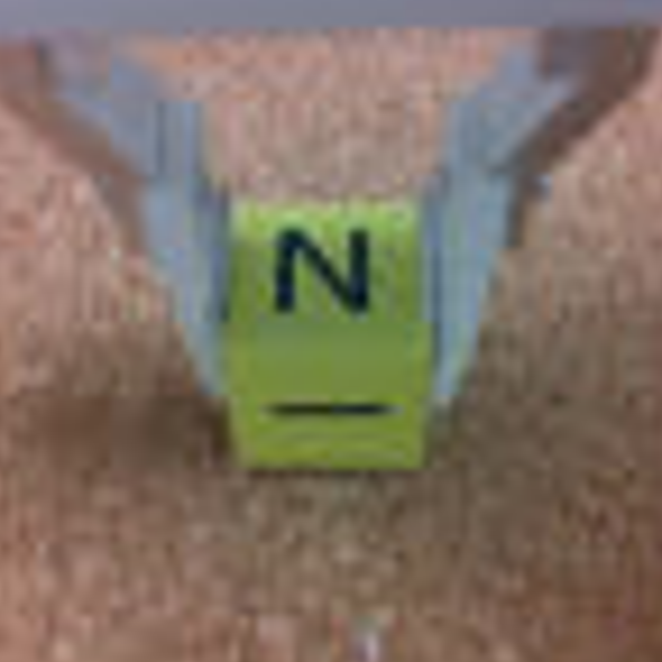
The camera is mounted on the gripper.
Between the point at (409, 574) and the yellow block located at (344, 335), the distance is 5.5 centimetres.
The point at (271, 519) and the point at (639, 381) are 8.7 centimetres apart.
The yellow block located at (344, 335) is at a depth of 16.6 centimetres.
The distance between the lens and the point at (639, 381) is 21.5 centimetres.
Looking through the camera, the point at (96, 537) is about 19.7 centimetres away.
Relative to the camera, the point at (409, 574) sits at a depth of 19.0 centimetres.
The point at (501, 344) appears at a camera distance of 22.2 centimetres.
